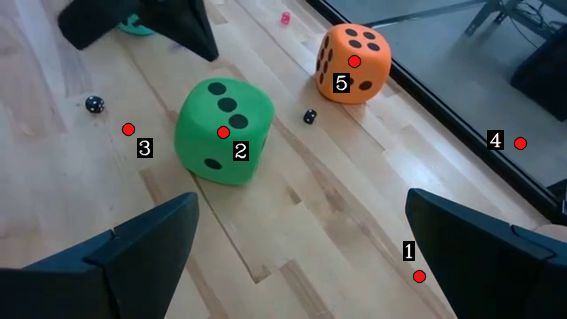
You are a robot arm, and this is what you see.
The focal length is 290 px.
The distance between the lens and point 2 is 10 inches.
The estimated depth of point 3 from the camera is 13 inches.
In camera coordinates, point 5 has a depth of 14 inches.
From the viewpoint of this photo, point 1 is 11 inches away.
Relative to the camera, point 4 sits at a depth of 75 inches.
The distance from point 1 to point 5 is 10 inches.
